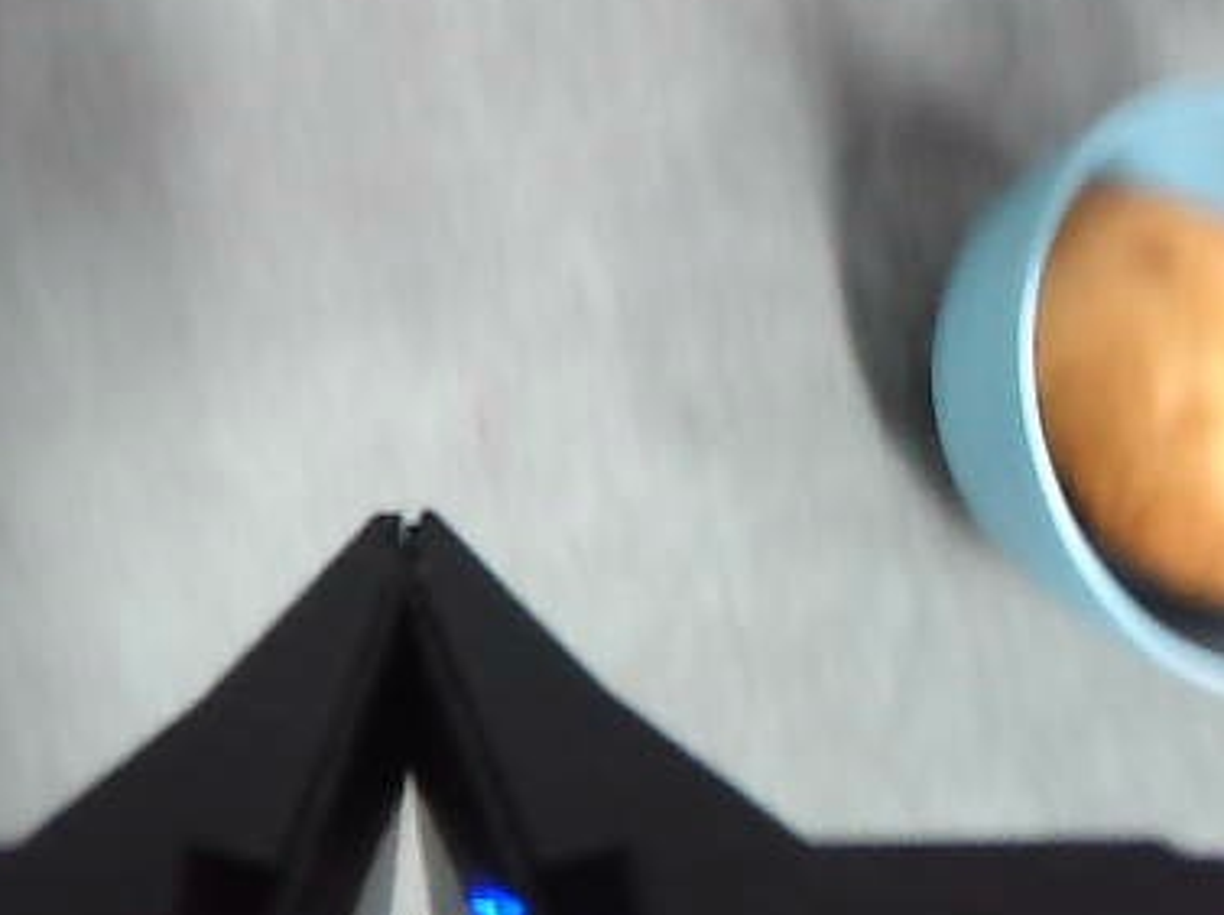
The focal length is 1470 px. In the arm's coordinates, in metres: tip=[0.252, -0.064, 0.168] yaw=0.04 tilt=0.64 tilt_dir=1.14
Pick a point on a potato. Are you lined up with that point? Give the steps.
Potato: pixel (1193, 378)
Where the gripper would land if lowered vertically: (137, 594)
Gap right in the picture ≈ 0.200 m
Gap up in the picture ≈ 0.041 m
Picture right, in the arm's axes = (cos(yaw), sin(yaw)) = (cos(0.04), sin(0.04)) = (0.999, 0.040)
Picture up, in the arm's axes = (-sin(yaw), cos(yaw)) = (-0.040, 0.999)
Move = gap right × picture right + gap up × picture up = 0.200 × (0.999, 0.040) + 0.041 × (-0.040, 0.999) = (0.198, 0.049) m
Goal = tip + move = (0.252, -0.064) + (0.198, 0.049) = (0.450, -0.015) m
Length of the move = √(0.198² + 0.049²) = 0.204 m
Lined up (within 0.02 m)? 0.204 ≥ 0.02, so no
